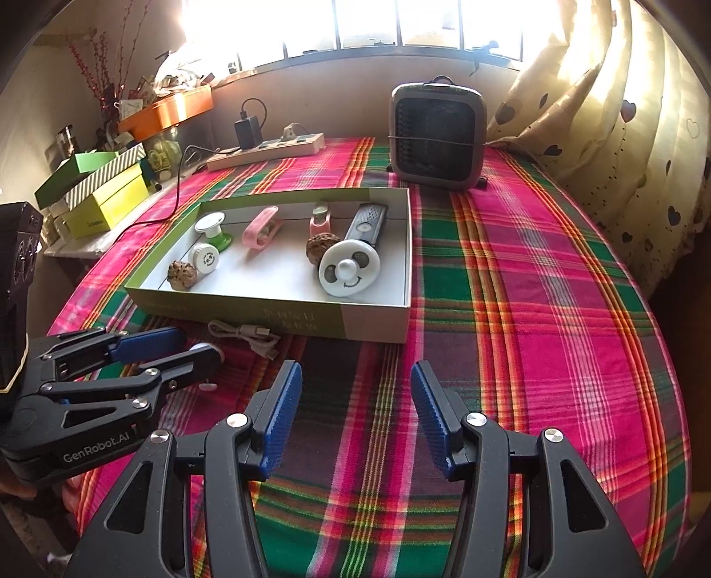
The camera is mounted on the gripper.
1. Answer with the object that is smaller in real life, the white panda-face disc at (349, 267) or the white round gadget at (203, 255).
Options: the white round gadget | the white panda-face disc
the white round gadget
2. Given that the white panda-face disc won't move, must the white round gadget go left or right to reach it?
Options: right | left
right
